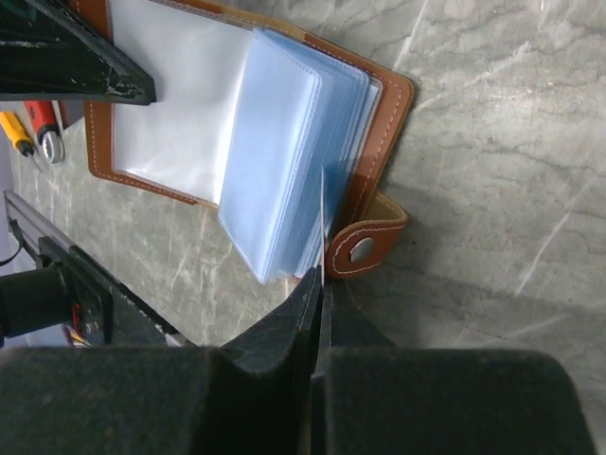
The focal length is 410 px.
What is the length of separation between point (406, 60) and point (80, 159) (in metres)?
0.36

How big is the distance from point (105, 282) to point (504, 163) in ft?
1.26

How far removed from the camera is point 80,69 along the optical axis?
0.595ft

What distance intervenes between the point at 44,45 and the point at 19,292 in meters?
0.33

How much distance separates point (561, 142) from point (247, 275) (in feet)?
0.56

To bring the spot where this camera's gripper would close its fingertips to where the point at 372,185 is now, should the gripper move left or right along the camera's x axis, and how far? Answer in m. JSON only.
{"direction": "right", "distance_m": 0.018}

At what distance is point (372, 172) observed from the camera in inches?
5.98

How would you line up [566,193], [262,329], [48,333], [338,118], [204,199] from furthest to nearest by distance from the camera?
1. [48,333]
2. [204,199]
3. [338,118]
4. [566,193]
5. [262,329]

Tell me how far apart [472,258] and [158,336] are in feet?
0.91

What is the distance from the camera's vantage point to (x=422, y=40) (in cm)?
13.6

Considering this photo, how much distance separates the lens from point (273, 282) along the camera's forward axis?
219mm

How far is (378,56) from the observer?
0.15 m

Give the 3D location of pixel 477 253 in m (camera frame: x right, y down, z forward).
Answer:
(0.059, 0.009, 0.134)

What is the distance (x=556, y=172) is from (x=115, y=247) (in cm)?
36.0

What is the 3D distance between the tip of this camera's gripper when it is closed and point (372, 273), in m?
0.03

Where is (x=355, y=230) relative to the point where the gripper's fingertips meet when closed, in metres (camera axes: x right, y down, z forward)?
(0.009, -0.017, -0.017)

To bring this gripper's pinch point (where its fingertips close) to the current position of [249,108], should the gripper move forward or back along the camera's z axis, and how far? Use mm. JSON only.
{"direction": "forward", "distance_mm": 30}

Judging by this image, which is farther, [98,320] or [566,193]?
[98,320]

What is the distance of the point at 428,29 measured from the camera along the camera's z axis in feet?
0.44

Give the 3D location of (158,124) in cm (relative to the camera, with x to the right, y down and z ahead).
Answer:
(-7.0, -5.0, 20.6)

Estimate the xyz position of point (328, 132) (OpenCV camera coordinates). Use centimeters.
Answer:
(0.9, -3.4, 14.6)

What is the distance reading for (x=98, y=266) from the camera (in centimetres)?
42.8

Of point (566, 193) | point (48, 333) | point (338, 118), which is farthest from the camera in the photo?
point (48, 333)

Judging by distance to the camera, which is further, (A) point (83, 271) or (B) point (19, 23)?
(A) point (83, 271)

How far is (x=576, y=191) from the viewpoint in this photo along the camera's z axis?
10.9 centimetres

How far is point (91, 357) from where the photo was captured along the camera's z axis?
0.04 meters

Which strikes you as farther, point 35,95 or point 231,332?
point 231,332
